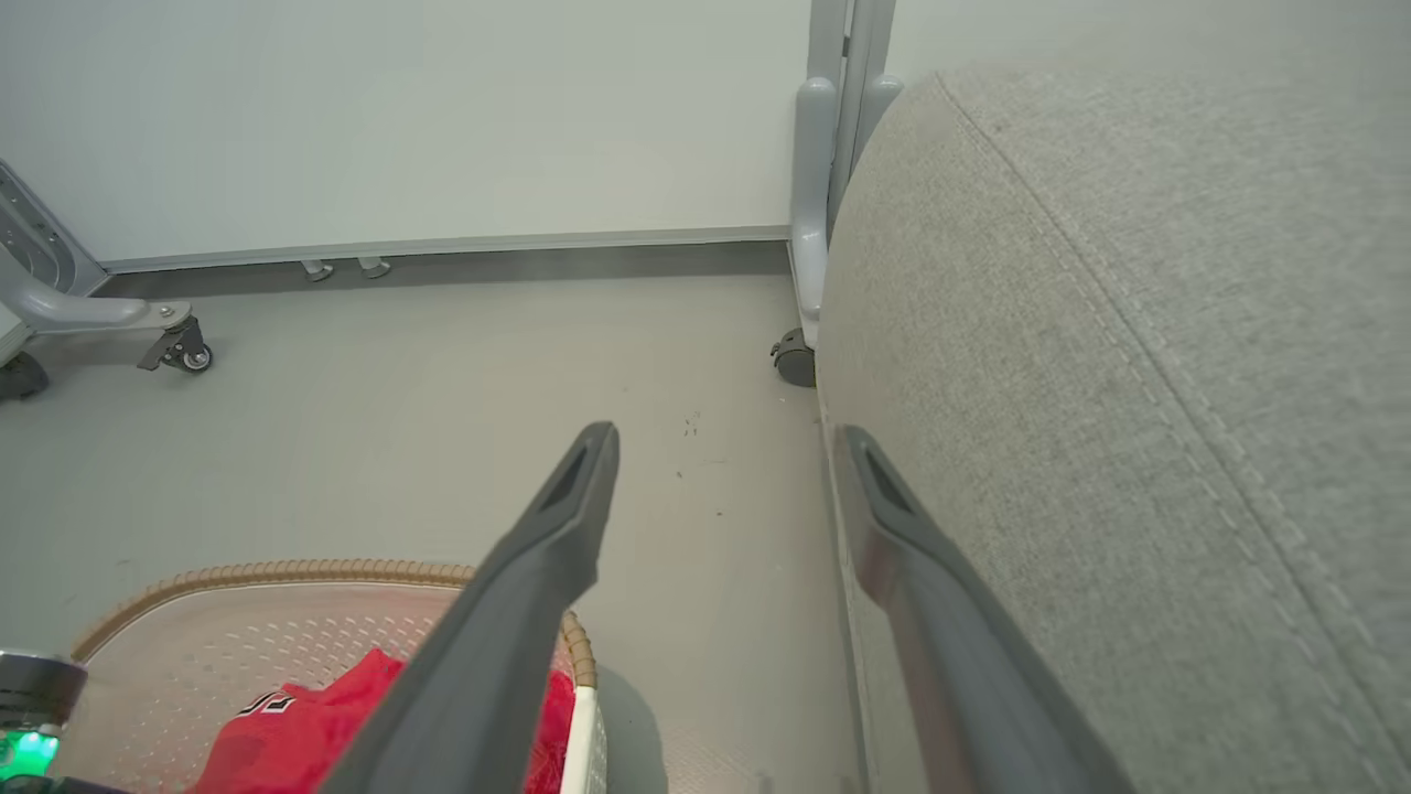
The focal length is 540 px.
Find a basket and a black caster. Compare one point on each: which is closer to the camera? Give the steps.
Basket: at (330, 575), depth ≈ 29.4 cm
Black caster: at (794, 357), depth ≈ 55.2 cm
Depths: 29.4 < 55.2
Closer to the camera: basket
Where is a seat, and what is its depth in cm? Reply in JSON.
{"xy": [1103, 331], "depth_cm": 14.2}
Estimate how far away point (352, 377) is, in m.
0.623
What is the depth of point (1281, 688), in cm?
8.7
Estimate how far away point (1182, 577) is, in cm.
10.6
